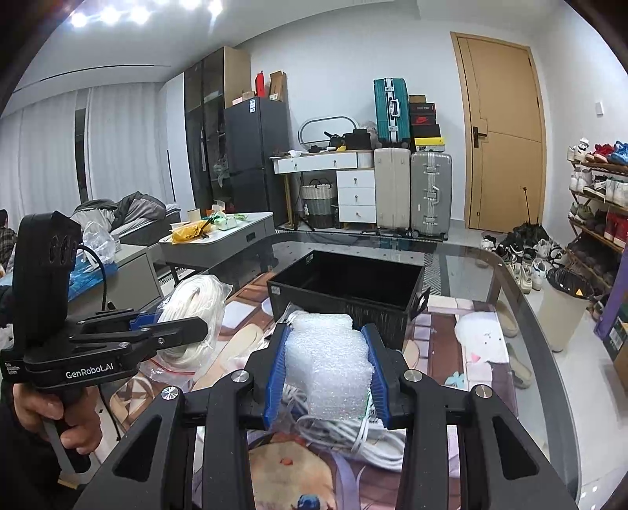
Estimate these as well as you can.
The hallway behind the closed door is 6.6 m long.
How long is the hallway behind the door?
6.6 m

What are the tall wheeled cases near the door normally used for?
They are suitcases, used for carrying clothes and belongings when travelling.

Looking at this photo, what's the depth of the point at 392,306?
Roughly 13.4 in.

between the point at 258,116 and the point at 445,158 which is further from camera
The point at 258,116.

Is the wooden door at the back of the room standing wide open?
No, the wooden door is closed.

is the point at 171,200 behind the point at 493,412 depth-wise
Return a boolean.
True

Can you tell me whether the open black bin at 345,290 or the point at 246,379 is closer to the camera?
The point at 246,379.

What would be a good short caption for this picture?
Gripper holding bubble wrap over a cluttered glass table

